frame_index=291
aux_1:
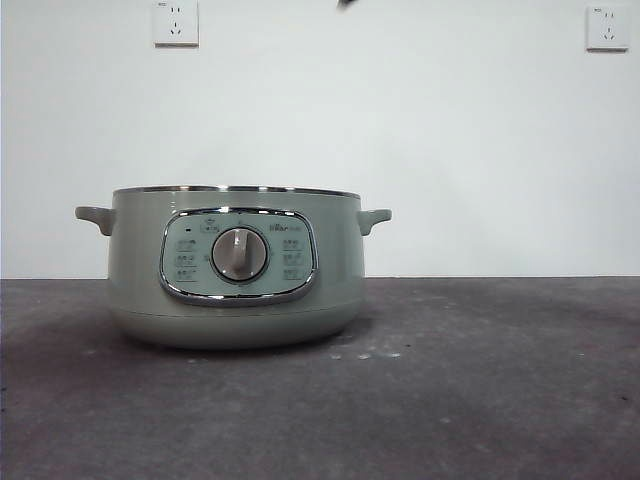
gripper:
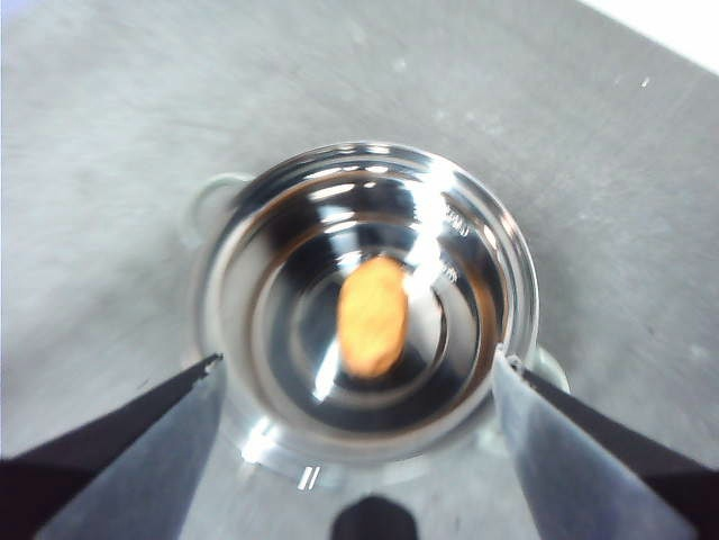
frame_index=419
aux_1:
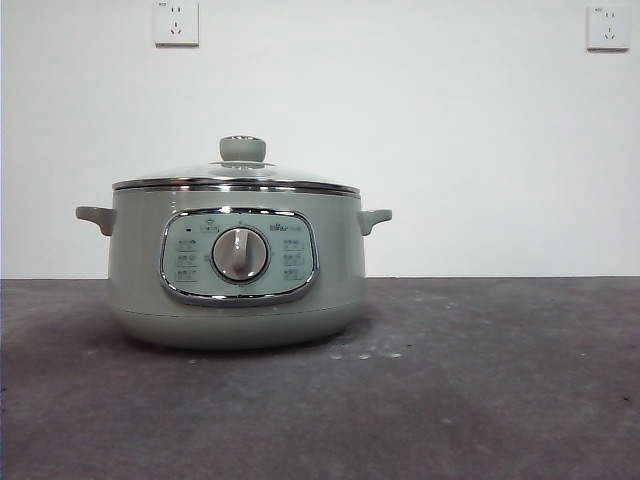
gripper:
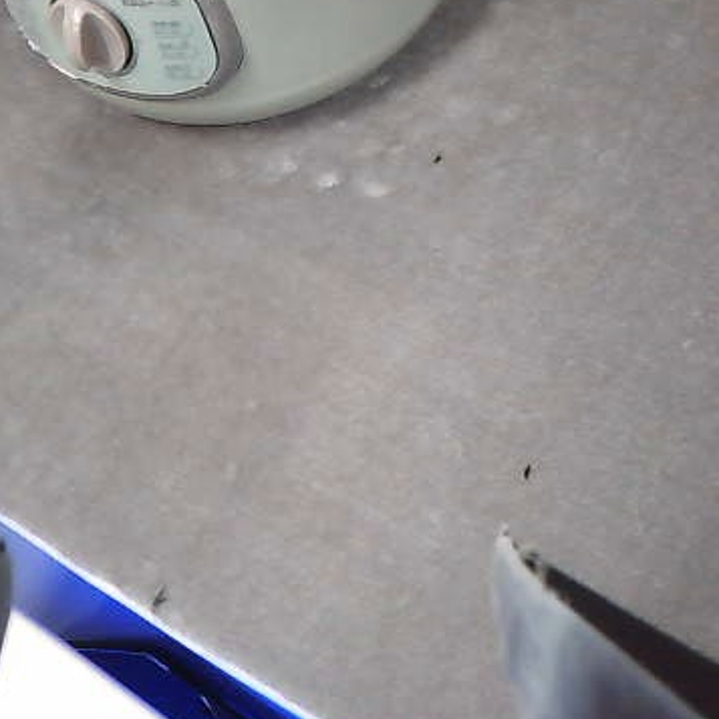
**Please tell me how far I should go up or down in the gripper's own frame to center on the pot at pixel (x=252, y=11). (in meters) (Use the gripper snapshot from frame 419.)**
up by 0.082 meters

